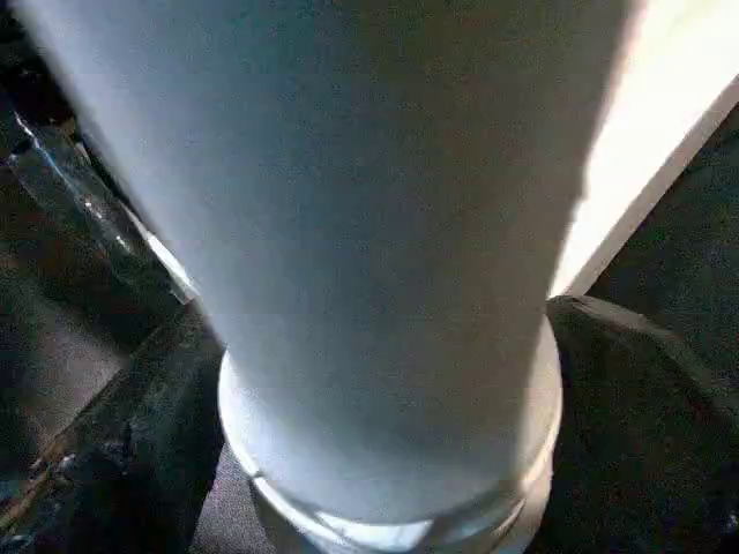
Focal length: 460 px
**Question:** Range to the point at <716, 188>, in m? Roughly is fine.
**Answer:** 0.16

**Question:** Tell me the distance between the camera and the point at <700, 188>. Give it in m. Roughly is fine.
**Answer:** 0.16

